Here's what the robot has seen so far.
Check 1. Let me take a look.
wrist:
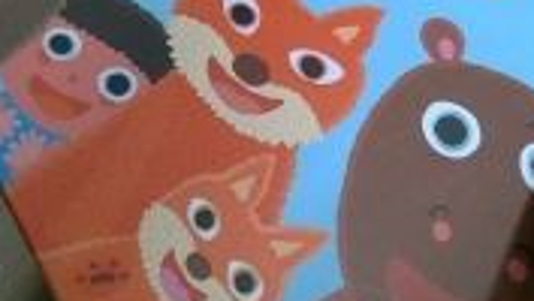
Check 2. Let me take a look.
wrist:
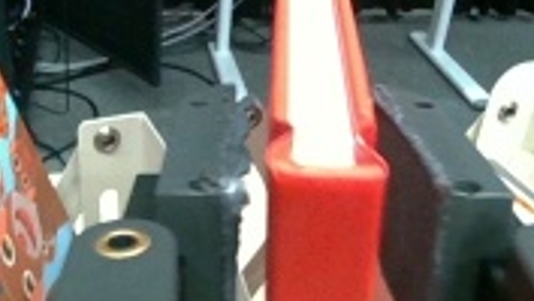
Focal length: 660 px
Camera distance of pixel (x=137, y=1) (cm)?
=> 165.4 cm
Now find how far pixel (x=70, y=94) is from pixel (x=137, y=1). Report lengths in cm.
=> 35.3 cm
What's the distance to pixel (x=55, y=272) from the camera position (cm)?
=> 20.9 cm
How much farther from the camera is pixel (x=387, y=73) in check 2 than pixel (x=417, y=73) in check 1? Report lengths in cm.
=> 210.1 cm
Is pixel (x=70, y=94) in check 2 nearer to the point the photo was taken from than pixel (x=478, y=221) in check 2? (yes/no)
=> no
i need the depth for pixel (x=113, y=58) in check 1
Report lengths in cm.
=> 8.5 cm
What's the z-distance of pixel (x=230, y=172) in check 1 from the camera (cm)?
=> 8.5 cm
